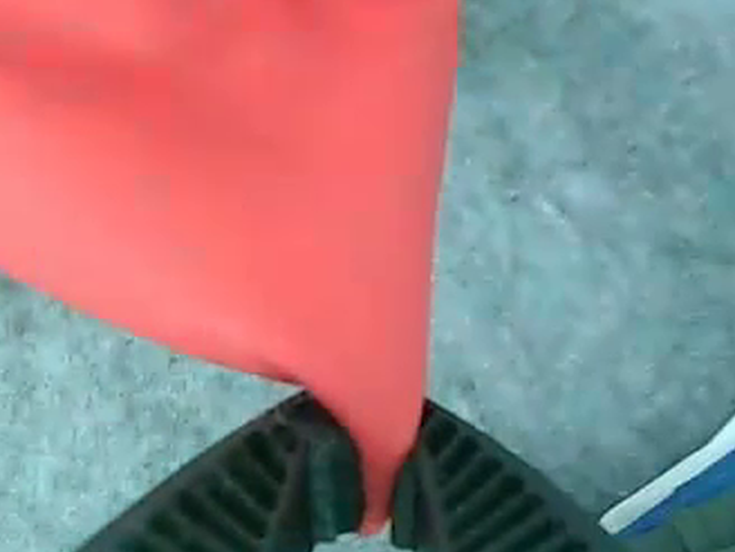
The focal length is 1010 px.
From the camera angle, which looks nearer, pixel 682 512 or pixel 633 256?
pixel 682 512

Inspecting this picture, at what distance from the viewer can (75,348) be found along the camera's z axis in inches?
10.29

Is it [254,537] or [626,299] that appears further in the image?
[626,299]

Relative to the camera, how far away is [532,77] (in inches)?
10.02

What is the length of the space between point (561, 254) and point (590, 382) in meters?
0.04

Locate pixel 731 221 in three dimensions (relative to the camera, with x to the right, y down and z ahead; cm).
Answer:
(9.8, -1.5, 26.5)

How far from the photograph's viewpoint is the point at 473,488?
0.12m

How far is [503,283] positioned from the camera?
0.870 ft

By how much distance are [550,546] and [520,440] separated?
0.580 ft

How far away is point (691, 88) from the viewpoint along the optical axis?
0.843 ft

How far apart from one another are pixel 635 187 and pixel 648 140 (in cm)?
1.3

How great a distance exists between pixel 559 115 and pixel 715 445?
0.325 ft

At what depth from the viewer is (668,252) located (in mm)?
266

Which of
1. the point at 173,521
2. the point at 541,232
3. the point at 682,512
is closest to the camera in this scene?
the point at 173,521

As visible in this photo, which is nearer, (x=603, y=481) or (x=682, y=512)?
(x=682, y=512)

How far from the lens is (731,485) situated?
24.3cm

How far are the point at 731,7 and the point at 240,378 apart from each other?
6.25 inches

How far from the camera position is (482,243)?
0.26m

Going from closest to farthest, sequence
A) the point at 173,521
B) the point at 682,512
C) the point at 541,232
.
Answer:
the point at 173,521
the point at 682,512
the point at 541,232

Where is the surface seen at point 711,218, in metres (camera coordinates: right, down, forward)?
(0.092, -0.015, 0.264)

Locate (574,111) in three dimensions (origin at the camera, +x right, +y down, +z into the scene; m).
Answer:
(0.054, -0.043, 0.257)

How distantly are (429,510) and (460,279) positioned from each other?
15.6 cm

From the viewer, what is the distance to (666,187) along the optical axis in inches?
10.33
